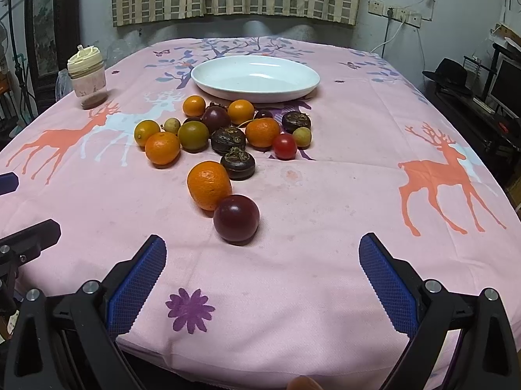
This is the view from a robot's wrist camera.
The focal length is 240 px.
| the lidded jar at (88, 77) depth (from camera) | 35.8 centimetres |
| the empty white oval plate at (254, 78) depth (from camera) | 49.7 centimetres |
| the dark purple round fruit at (237, 219) depth (from camera) | 18.0 centimetres |
| the red tomato at (284, 147) depth (from camera) | 27.6 centimetres |
